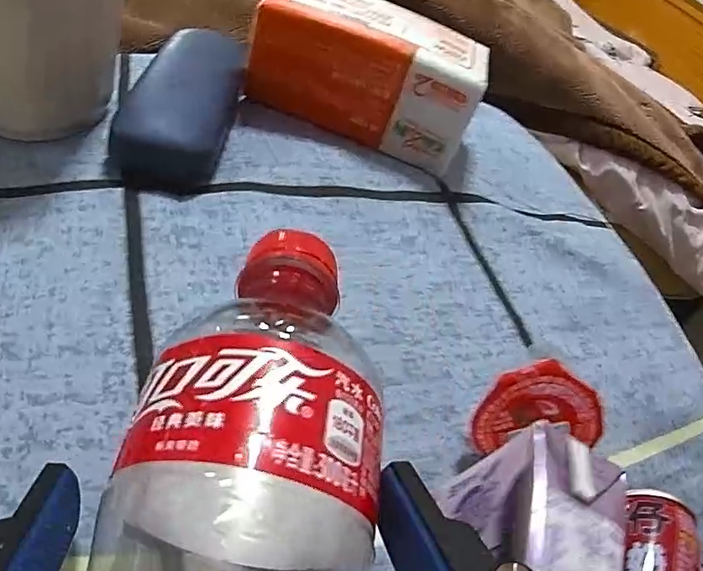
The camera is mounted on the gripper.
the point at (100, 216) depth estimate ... 18.8 cm
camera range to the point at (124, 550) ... 7.3 cm
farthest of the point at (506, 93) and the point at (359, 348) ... the point at (506, 93)
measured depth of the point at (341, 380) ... 10.6 cm
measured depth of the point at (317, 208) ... 23.5 cm
